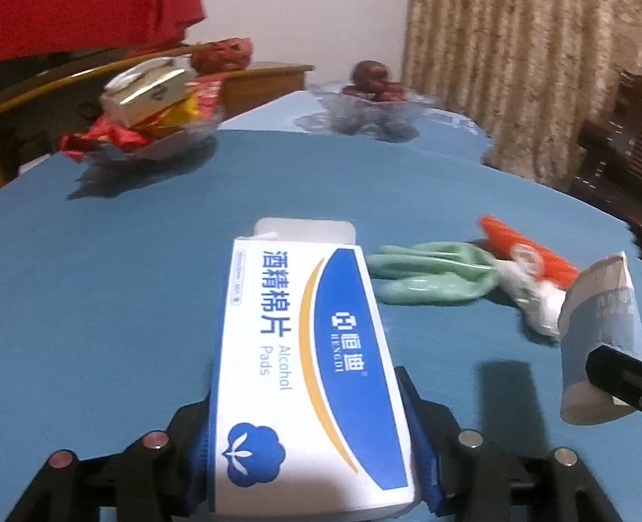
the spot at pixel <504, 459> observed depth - 6 centimeters
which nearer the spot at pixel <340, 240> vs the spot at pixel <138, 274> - the spot at pixel <340, 240>
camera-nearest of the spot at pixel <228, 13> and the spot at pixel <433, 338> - the spot at pixel <433, 338>
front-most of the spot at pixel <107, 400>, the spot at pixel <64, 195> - the spot at pixel <107, 400>
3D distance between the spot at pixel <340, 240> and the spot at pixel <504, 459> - 11 centimeters
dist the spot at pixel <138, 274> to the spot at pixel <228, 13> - 159 centimeters
